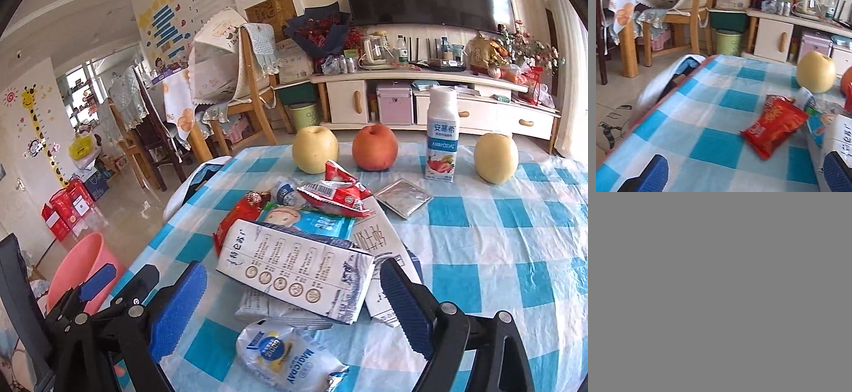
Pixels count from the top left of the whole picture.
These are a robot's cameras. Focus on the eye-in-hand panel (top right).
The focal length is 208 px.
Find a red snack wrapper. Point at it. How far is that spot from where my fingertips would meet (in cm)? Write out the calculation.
Where the fingertips would meet: at (744, 153), depth ≈ 13.1 cm
Red snack wrapper: at (774, 129), depth ≈ 24.9 cm
Forward = object depth - fingertip depth = 24.9 - 13.1 = 11.8 cm
Right of the fingertips ≈ 3.6 cm
Down from the fingertips ≈ 0.3 cm
Straight-line distance = sqrt(forward^2 + right^2 + down^2) = sqrt(11.8^2 + 3.6^2 + 0.3^2) = 12.3 cm
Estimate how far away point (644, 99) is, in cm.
31.5
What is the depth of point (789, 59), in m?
1.513
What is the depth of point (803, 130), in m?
0.269
